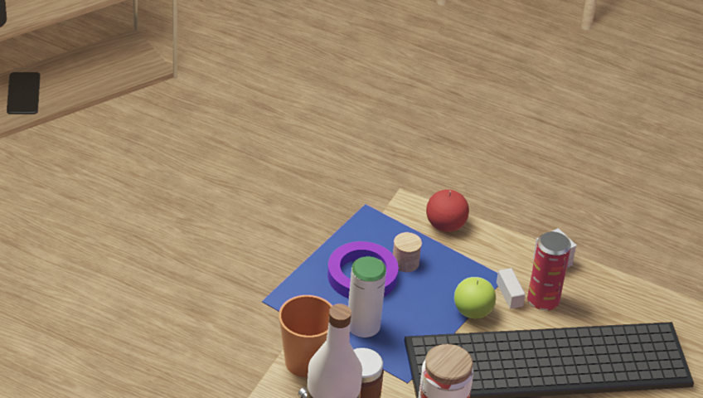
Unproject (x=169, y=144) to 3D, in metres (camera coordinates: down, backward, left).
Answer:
(-0.127, -4.208, 0.426)

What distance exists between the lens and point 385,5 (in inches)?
183.52

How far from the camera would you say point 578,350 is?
9.205 feet

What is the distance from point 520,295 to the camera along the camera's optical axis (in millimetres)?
2870

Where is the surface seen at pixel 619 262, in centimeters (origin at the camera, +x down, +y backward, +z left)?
(14.1, -401.1, -59.8)

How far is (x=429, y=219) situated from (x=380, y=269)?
275 millimetres

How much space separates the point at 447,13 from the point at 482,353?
2.00m

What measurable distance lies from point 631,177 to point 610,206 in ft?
0.40

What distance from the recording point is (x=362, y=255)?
2.94m

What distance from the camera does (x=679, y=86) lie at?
4.49m

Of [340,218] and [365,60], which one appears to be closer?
[340,218]

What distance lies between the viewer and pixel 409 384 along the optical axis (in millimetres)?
2758

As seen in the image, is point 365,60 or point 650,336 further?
point 365,60

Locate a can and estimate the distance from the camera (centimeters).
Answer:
[549,270], 282.4 centimeters

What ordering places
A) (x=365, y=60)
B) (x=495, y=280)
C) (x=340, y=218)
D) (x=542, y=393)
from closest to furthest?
(x=542, y=393)
(x=495, y=280)
(x=340, y=218)
(x=365, y=60)

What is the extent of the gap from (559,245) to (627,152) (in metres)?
1.53

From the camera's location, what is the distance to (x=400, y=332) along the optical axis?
283.4 cm

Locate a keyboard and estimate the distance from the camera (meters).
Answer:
(564, 360), 2.788 meters

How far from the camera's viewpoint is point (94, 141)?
4200 mm
